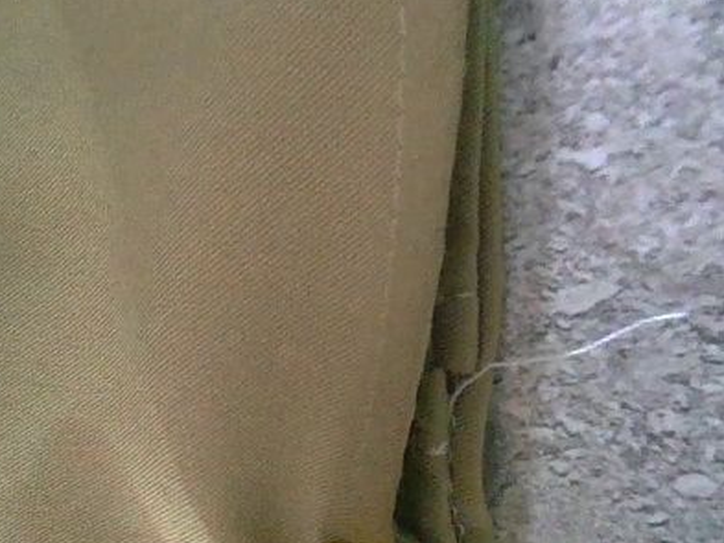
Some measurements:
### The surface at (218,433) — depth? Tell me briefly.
Roughly 0.092 meters.

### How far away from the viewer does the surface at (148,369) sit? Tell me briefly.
I'd estimate 0.095 meters.

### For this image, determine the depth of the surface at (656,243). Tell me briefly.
0.065 meters or so.

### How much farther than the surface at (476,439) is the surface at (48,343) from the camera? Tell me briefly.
About 0.026 meters.

